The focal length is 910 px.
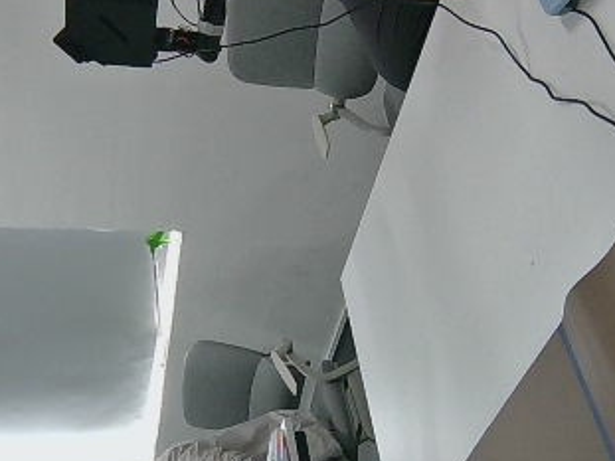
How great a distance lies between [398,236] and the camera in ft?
5.038

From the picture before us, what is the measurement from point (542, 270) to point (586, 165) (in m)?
0.148

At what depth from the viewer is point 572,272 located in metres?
1.003

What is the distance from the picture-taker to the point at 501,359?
3.819 ft

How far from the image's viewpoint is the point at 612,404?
74.5cm

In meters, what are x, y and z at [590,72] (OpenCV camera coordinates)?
(0.302, -0.169, 0.982)

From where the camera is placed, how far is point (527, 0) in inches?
44.02

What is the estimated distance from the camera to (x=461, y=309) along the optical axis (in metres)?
1.282

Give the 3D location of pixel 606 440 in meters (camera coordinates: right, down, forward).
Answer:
(0.248, 0.174, 0.754)

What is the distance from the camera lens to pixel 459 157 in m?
1.301

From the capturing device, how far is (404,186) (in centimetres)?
150.9

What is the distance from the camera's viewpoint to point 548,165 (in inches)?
41.75

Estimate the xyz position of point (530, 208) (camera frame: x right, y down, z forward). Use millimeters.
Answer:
(268, -26, 1099)
